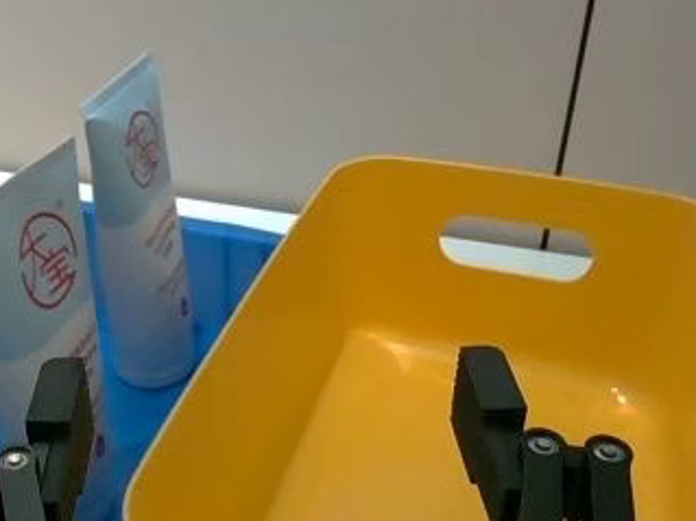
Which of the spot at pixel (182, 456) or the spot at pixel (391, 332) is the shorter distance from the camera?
the spot at pixel (182, 456)
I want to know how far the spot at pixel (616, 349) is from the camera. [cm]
46.4 centimeters
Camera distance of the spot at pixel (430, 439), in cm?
44.7 centimeters
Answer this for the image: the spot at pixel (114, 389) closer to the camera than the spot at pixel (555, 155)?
yes
